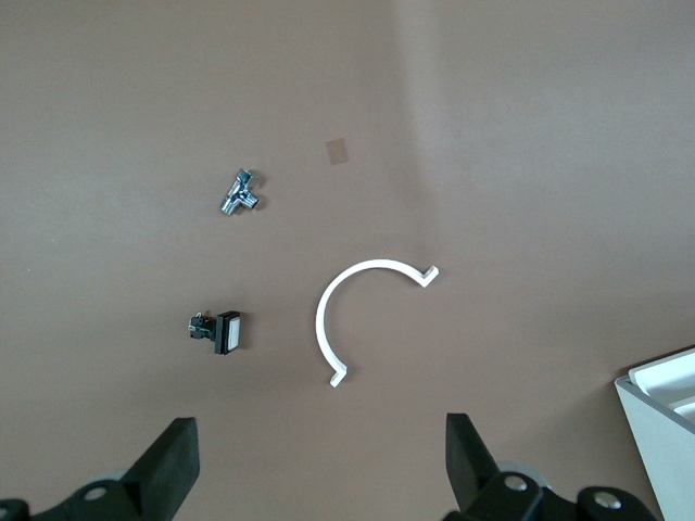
**Question:** I want to know how far the surface at (411, 419) is from the camera. No need to be exact.
**Answer:** roughly 56 cm

**Question:** What's the depth of the surface at (628, 380) in this frame? No need to be exact.
**Answer:** roughly 53 cm

**Question:** Range to the surface at (559, 419)? No need to be exact.
**Answer:** roughly 55 cm

